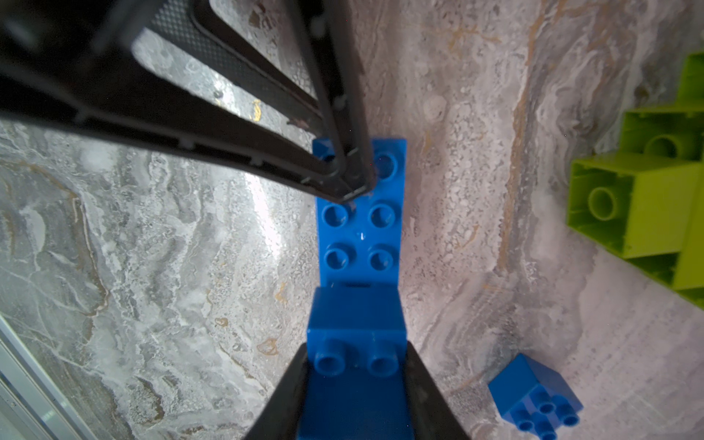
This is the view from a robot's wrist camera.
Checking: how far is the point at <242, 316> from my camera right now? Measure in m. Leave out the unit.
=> 0.159
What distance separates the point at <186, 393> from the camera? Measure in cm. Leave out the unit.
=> 18.8
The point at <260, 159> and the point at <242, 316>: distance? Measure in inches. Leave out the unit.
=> 5.1
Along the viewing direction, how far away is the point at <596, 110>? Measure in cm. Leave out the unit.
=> 10.7
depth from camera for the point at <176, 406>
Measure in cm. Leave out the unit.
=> 19.4
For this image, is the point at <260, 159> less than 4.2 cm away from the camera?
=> No.
